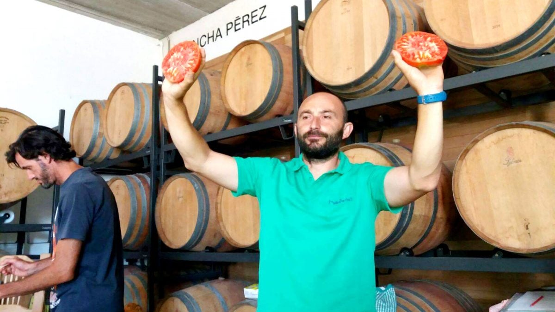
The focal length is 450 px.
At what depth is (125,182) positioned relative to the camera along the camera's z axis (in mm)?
4172

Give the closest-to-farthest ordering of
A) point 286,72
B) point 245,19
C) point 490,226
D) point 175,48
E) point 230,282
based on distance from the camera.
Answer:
point 175,48, point 490,226, point 286,72, point 230,282, point 245,19

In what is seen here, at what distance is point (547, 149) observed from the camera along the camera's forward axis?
75.5 inches

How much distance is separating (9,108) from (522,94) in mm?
4509

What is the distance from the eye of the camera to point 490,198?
2.07 metres

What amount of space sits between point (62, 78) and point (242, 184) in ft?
14.3

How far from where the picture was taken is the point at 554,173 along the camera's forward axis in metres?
1.89

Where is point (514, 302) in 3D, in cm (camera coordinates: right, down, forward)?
(111, 69, 211)

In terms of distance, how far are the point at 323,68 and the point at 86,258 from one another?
1.73 meters

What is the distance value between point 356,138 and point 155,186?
186 cm

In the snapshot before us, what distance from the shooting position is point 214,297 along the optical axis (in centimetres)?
346

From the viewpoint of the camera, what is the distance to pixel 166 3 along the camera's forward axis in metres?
5.25

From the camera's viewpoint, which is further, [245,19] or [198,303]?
[245,19]

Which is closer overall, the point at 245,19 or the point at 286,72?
the point at 286,72

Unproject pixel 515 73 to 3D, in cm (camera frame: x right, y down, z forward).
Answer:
(114, -40, 216)

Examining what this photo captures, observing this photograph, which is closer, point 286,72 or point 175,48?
point 175,48

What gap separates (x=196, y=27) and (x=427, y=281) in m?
4.28

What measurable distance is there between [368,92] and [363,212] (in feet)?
3.94

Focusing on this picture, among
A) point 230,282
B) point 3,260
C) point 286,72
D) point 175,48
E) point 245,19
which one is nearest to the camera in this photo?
point 175,48

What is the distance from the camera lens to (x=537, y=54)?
212 centimetres

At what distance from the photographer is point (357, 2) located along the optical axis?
8.65 ft

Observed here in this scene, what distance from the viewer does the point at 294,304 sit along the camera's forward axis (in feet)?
5.01

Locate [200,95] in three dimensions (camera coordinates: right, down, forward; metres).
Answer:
(-0.61, -0.48, 3.56)
